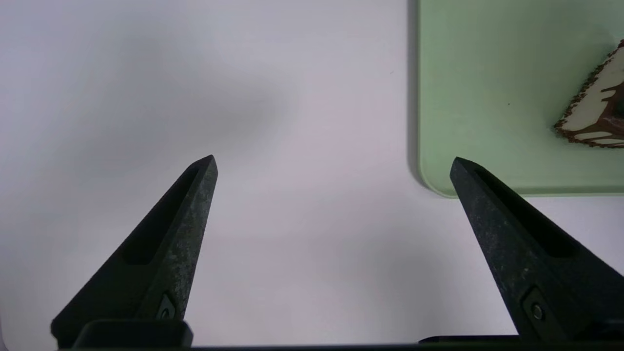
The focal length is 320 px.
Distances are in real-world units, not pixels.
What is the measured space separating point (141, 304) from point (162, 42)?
0.992 ft

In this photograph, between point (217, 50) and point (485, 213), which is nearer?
point (485, 213)

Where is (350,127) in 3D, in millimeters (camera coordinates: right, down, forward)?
(37, -48, 301)

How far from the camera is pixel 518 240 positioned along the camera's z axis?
8.4cm

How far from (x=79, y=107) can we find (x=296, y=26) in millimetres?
225

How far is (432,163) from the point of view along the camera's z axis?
0.300 meters

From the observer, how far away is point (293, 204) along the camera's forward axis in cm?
30.6

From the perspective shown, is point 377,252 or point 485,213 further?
point 377,252

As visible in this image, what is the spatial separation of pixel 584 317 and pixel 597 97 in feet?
0.944

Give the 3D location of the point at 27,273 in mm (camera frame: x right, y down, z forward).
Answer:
(-287, 97, 315)

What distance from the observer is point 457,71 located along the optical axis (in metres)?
0.294

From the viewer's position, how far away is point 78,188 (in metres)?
0.309

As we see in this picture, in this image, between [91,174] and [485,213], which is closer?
[485,213]

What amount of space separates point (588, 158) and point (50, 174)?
523 millimetres

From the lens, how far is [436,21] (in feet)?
0.957

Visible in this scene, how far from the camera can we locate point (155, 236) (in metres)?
0.082

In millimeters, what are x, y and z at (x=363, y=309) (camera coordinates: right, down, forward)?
(52, 131, 311)

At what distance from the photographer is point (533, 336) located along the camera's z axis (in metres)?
0.080

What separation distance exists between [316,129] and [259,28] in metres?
0.110

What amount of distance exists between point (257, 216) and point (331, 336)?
0.465ft

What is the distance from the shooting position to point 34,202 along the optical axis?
1.018 feet
